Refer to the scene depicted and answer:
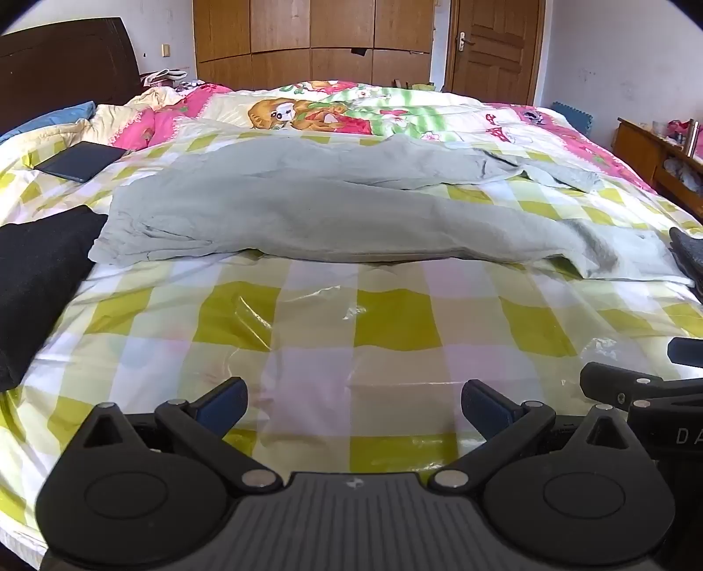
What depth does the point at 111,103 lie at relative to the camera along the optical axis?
853 millimetres

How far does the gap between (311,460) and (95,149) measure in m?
0.875

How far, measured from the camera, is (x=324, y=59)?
1762 millimetres

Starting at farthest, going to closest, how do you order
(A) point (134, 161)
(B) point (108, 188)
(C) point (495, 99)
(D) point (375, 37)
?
(C) point (495, 99)
(D) point (375, 37)
(A) point (134, 161)
(B) point (108, 188)

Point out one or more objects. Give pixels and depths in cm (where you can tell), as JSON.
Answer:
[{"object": "bed", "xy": [387, 334], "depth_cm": 20.3}, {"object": "pink cartoon quilt", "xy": [308, 110], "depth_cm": 69.3}, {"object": "dark tablet", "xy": [81, 160]}, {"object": "pale grey-green pants", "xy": [317, 207], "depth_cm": 31.0}, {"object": "big black garment", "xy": [40, 281]}]

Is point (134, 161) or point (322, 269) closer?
point (322, 269)

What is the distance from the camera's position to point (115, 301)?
22.9 cm

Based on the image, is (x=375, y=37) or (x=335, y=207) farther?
(x=375, y=37)

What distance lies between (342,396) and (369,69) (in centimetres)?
234.0

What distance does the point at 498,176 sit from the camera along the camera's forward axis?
1.432ft

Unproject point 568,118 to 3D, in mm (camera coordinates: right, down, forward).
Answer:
(1751, -1482, 1888)

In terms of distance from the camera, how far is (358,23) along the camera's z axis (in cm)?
157.0

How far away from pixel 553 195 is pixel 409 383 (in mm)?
414

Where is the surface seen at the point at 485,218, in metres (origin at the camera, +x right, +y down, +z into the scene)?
(0.148, -0.093, 0.332)

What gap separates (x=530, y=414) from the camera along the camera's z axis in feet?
0.269

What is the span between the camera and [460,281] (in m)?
0.248

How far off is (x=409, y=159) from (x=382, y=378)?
0.394m

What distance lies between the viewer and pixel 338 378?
0.178 meters
